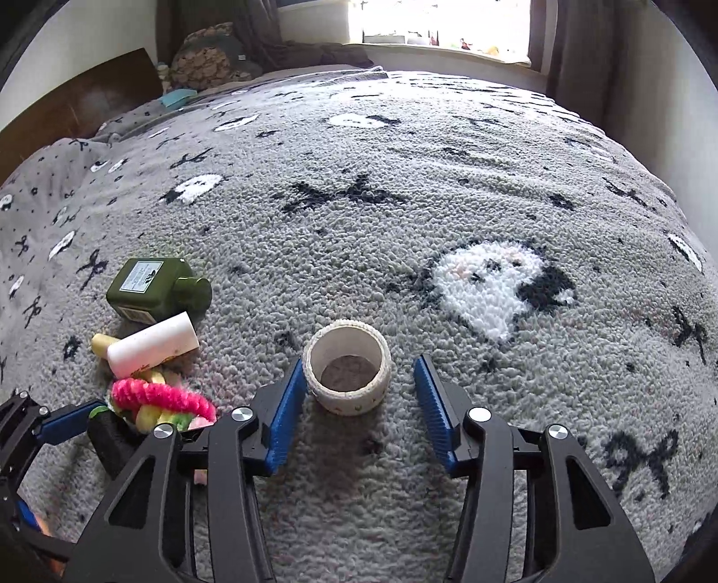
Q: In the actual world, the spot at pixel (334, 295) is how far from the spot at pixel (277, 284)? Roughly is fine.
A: Around 4 centimetres
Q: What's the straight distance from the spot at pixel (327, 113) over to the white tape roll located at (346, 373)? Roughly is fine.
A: Around 40 centimetres
